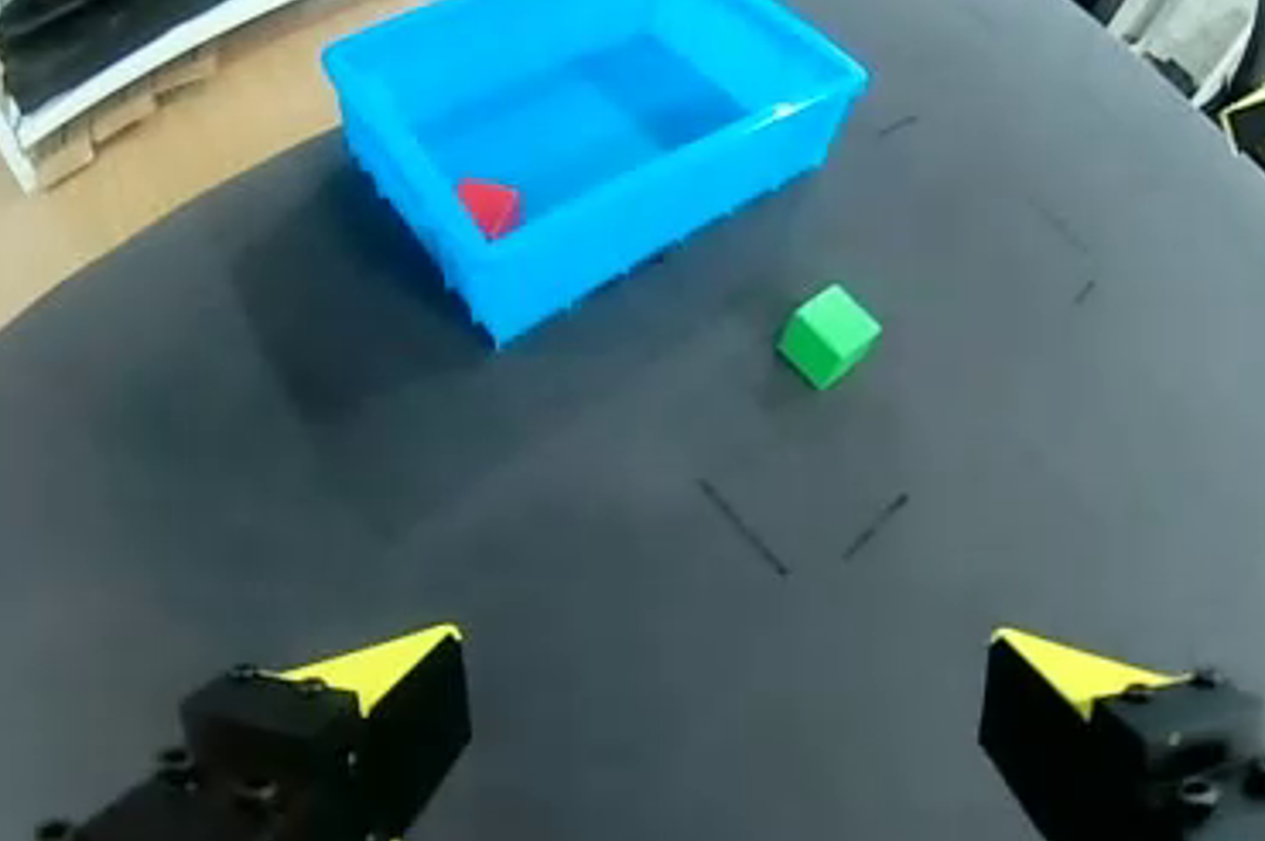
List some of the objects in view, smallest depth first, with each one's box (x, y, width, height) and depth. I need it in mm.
red block: [455, 178, 65, 61], 298 mm
green cube: [780, 284, 102, 106], 307 mm

